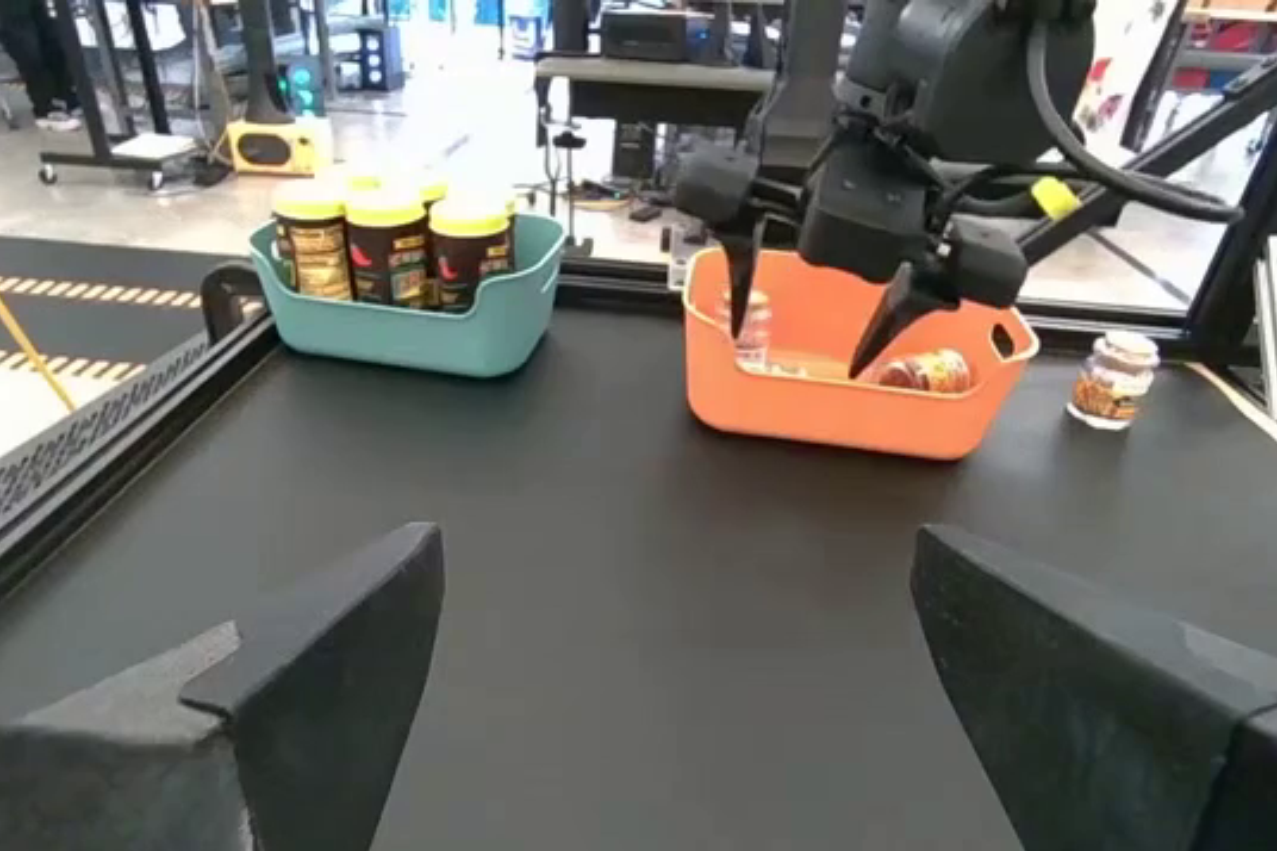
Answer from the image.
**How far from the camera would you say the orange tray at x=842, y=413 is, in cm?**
about 46.1 centimetres

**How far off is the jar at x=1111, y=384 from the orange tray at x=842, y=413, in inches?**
about 7.9 inches

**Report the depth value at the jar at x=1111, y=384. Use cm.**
about 50.7 centimetres

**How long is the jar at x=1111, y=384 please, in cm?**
about 6.3 centimetres

